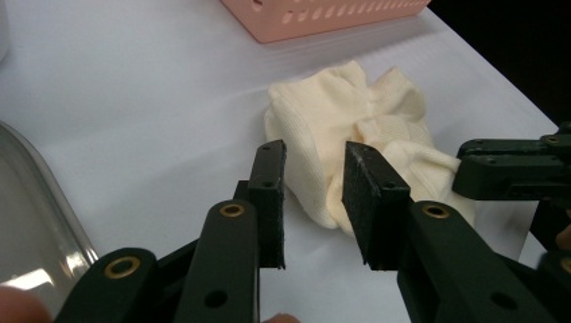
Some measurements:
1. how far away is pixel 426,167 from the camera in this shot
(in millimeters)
around 145 mm
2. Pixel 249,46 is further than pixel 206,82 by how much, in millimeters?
around 31 mm
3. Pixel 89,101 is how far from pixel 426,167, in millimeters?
around 158 mm
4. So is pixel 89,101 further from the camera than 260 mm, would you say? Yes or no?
no
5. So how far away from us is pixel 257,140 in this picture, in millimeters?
around 151 mm
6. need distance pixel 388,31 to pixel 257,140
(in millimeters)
around 214 mm
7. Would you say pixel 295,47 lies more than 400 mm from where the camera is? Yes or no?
no
